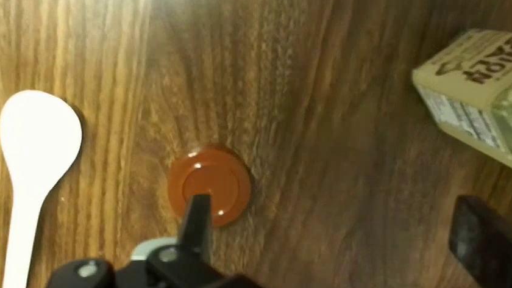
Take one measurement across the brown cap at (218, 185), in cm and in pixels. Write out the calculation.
Real size ≈ 4.4 cm
Opposite edges: (169, 173), (250, 194)
Apparent size = sqrt((250 - 169)^2 + (194 - 173)^2) = 84 px
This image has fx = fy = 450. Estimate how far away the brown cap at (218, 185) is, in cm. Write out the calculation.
Distance from the camera = focal length * real size / apparent size = 450 * 4.4 / 84 = 23.6 cm
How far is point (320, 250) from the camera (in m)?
0.272
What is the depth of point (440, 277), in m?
0.289
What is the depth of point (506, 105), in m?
0.169
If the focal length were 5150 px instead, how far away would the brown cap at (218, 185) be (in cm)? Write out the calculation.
Distance from the camera = focal length * real size / apparent size = 5150 * 4.4 / 84 = 269.8 cm
